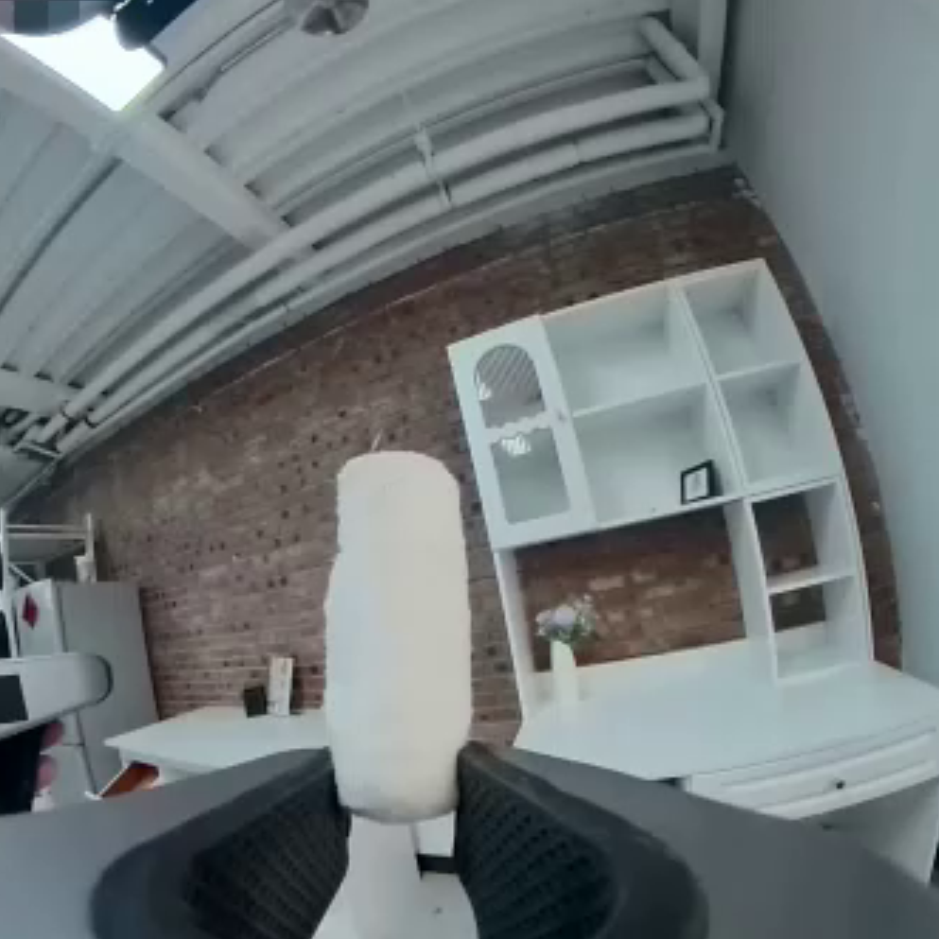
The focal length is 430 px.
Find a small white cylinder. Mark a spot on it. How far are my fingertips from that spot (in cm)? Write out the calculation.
Where the fingertips would meet: at (383, 734), depth ≈ 10.7 cm
Small white cylinder: at (398, 636), depth ≈ 10.1 cm
Ahead = object depth − fingertip depth = 10.1 − 10.7 = -0.6 cm
Right of the fingertips ≈ 0.4 cm
Down from the fingertips ≈ -2.8 cm
Distance = √(ahead² + right² + down²) = √((-0.6)² + 0.4² + (-2.8)²) = 2.9 cm
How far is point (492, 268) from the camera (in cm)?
153.6
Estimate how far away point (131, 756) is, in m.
1.437
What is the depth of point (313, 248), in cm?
165.2
